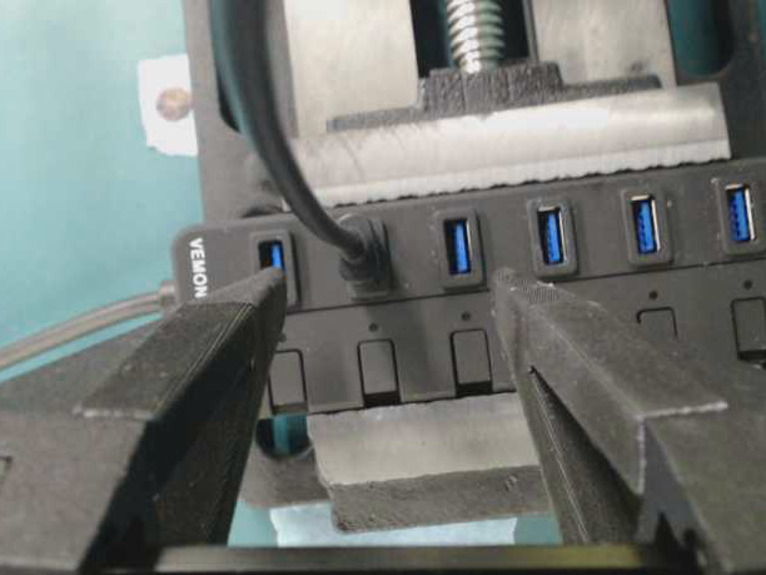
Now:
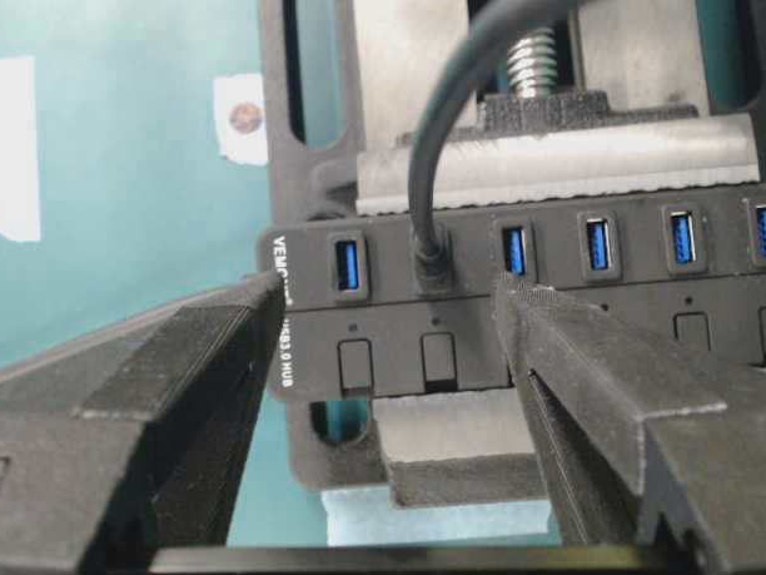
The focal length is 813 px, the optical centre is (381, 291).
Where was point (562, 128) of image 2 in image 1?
[510, 106]
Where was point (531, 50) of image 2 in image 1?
[475, 18]
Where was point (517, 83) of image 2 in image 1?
[461, 56]
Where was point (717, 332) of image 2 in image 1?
[686, 329]
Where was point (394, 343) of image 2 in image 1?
[328, 353]
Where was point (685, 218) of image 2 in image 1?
[647, 203]
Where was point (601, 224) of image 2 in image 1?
[554, 213]
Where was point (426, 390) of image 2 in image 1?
[365, 404]
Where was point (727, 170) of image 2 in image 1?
[694, 148]
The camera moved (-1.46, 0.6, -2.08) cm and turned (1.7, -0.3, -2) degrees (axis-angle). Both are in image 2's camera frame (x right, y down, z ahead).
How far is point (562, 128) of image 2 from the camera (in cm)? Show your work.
In image 1: (510, 106)
Lens distortion: small
Without the rotation = (510, 106) rotated by (-1.7, 0.3, 2) degrees = (519, 136)
Disparity in x = 519 - 562 = -43 px
Pixels from centre = 519 - 381 = 138 px
Depth = (focal length × move right - pixels from centre × move ahead) / disparity = (813 × (-1.46) - 138 × (-2.08)) / (-43) = (-1186.98 - (-287.04)) / (-43) = -899.94 / (-43) = 20.9 cm
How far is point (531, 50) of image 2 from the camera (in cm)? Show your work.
In image 1: (475, 18)
Lens distortion: small
Without the rotation = (475, 18) rotated by (-1.7, 0.3, 2) degrees = (487, 48)
Disparity in x = 487 - 531 = -44 px
Pixels from centre = 487 - 381 = 106 px
Depth = (focal length × move right - pixels from centre × move ahead) / disparity = (813 × (-1.46) - 106 × (-2.08)) / (-44) = (-1186.98 - (-220.48)) / (-44) = -966.5 / (-44) = 22.0 cm
